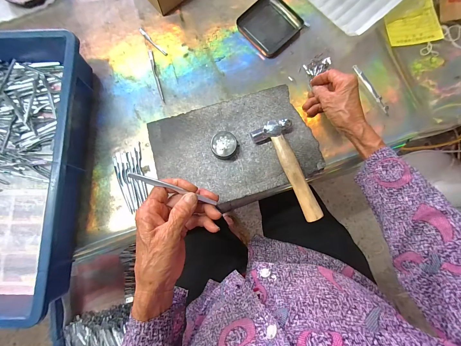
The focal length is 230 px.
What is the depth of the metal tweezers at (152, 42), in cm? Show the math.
Edges: (139, 28), (166, 56)
Actual size across the line of sight ≈ 7.5 cm
Size in the image = √((166 - 139)² + (56 - 28)²) = 39 px
Depth = focal length × actual size / size in the image = 230 × 7.5 / 39 = 44.2 cm
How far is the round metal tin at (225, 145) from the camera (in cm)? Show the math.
Edges: (224, 131), (224, 159)
Actual size across the line of sight ≈ 4.2 cm
Size in the image = 159 - 131 = 28 px
Depth = focal length × actual size / size in the image = 230 × 4.2 / 28 = 34.5 cm
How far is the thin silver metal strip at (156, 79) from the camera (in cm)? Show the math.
Edges: (149, 49), (162, 102)
Actual size across the line of sight ≈ 10.0 cm
Size in the image = √((162 - 149)² + (102 - 49)²) = 55 px
Depth = focal length × actual size / size in the image = 230 × 10.0 / 55 = 41.8 cm
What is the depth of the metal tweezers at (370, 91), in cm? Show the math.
Edges: (353, 65), (388, 112)
Actual size across the line of sight ≈ 10.6 cm
Size in the image = √((388 - 353)² + (112 - 65)²) = 59 px
Depth = focal length × actual size / size in the image = 230 × 10.6 / 59 = 41.3 cm
